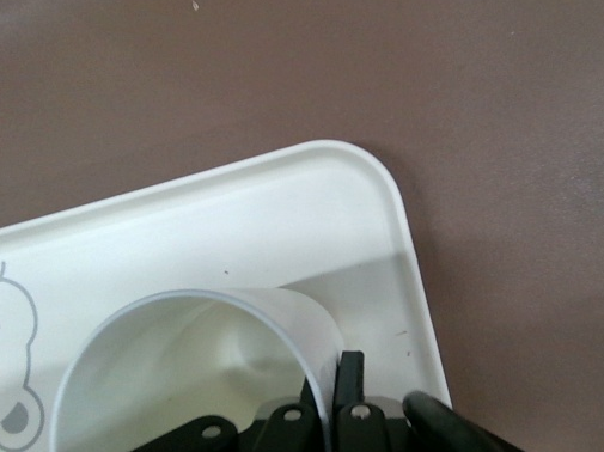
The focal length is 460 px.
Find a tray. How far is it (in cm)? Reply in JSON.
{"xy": [306, 217], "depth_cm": 19.9}
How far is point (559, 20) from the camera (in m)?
0.189
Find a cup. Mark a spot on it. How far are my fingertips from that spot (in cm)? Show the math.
Where the fingertips would meet: pixel (336, 374), depth ≈ 16.4 cm
Cup: pixel (181, 356), depth ≈ 17.8 cm
Ahead = object depth - fingertip depth = 17.8 - 16.4 = 1.4 cm
Right of the fingertips ≈ -6.1 cm
Down from the fingertips ≈ -0.1 cm
Straight-line distance = √(ahead² + right² + down²) = √(1.4² + (-6.1)² + (-0.1)²) = 6.3 cm
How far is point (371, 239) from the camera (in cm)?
19.3
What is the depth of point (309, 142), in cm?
19.5
